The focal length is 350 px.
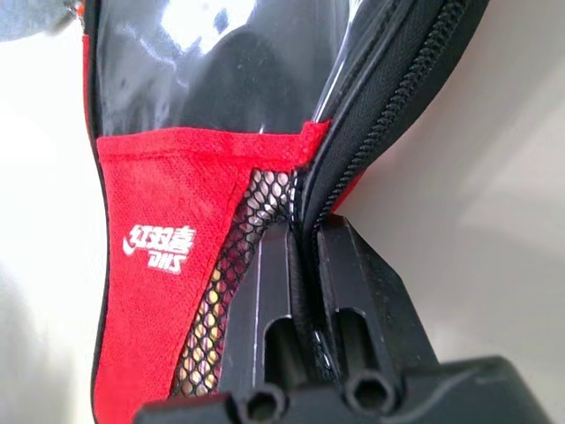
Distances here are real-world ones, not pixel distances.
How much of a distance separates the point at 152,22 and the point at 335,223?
0.103 m

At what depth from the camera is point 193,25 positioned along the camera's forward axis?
116 mm

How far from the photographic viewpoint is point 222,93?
4.37 inches

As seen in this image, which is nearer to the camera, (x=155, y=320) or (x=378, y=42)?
(x=378, y=42)

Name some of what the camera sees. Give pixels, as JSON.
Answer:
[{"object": "mesh pocket", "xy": [231, 290]}]

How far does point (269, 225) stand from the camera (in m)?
0.097

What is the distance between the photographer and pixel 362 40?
75mm

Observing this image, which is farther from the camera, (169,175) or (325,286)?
(169,175)

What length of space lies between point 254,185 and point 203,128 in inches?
1.20

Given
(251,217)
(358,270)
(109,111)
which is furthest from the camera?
(109,111)

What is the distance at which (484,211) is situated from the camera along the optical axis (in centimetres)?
9.5

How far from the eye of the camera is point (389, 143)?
0.082m

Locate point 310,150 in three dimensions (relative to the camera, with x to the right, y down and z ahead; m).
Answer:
(0.008, -0.015, 0.086)

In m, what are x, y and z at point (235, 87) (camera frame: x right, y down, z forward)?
(-0.013, -0.039, 0.108)

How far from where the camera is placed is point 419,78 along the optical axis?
0.237 ft

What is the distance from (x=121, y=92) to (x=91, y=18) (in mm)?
35

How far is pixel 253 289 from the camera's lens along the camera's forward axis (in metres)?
0.070

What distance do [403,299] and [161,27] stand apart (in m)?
0.121
